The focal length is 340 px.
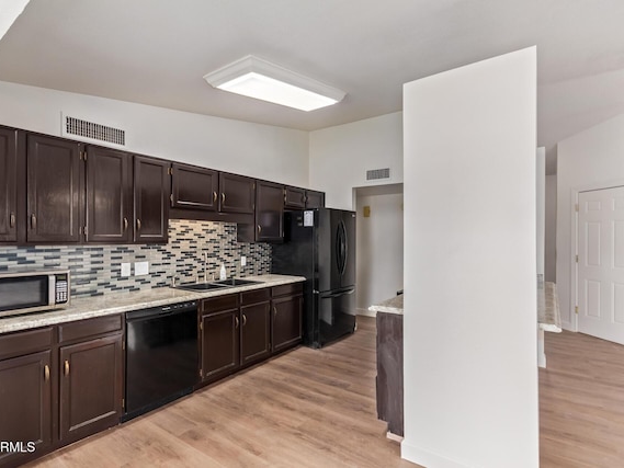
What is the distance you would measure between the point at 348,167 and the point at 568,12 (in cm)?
324

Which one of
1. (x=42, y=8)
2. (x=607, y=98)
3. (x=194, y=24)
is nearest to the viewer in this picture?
(x=42, y=8)

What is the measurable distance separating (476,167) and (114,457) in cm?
284

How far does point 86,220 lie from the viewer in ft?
8.34

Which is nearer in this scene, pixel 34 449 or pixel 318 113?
pixel 34 449

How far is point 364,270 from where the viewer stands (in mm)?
6081

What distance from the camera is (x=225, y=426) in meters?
2.49

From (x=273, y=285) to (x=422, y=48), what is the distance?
274 centimetres

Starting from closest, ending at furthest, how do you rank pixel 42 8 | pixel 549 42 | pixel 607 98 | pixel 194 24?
1. pixel 42 8
2. pixel 194 24
3. pixel 549 42
4. pixel 607 98

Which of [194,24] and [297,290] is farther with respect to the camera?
[297,290]

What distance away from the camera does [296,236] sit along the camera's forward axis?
4.48 meters

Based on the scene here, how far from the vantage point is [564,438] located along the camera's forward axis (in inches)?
93.5

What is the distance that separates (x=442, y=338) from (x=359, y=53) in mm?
2267

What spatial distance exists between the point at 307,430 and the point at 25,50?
3193 millimetres

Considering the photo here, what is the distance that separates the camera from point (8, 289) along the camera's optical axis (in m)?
2.09

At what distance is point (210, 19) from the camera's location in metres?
2.14

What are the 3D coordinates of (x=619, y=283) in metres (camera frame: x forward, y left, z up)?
(4.53, -4.06, -0.65)

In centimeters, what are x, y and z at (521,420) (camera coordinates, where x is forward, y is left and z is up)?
(182, -112, -99)

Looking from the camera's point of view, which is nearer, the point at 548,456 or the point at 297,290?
the point at 548,456

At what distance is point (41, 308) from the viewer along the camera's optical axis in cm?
222

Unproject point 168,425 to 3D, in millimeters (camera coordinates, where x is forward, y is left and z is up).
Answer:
(2490, 1061, -1417)

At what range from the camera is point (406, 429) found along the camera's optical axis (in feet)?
7.16

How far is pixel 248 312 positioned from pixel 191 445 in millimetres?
1430
